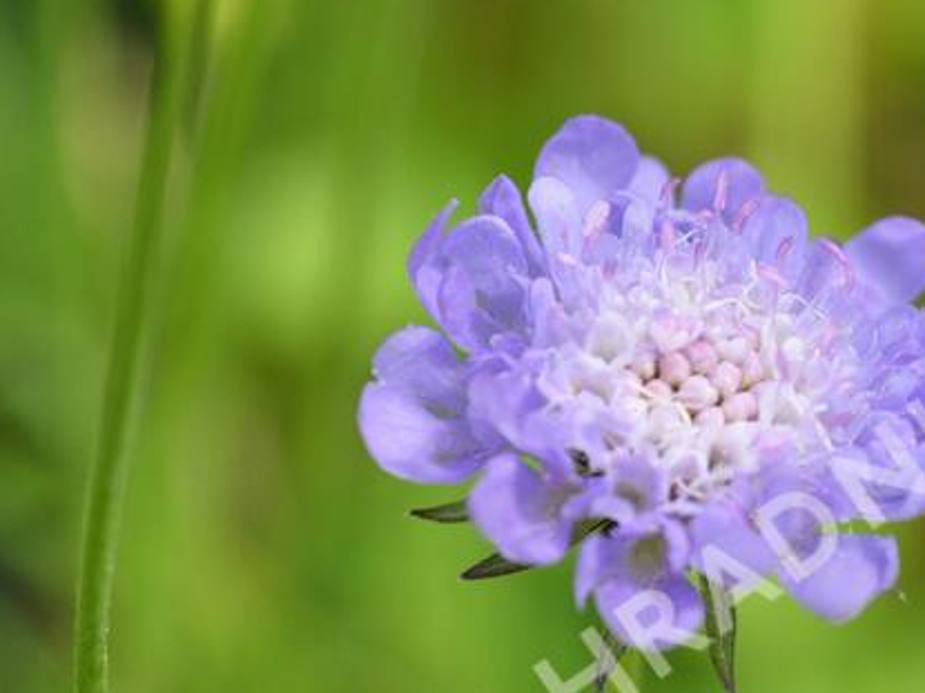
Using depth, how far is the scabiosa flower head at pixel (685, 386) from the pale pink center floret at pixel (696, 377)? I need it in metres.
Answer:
0.001 m.
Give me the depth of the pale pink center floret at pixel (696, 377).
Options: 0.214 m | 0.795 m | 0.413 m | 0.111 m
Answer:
0.214 m
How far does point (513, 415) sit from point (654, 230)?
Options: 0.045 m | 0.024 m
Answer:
0.024 m
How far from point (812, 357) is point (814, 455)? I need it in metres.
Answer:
0.009 m.
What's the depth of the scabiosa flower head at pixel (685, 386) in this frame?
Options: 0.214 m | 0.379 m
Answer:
0.214 m
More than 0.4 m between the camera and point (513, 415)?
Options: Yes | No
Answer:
No
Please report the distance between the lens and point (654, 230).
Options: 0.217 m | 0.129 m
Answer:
0.217 m
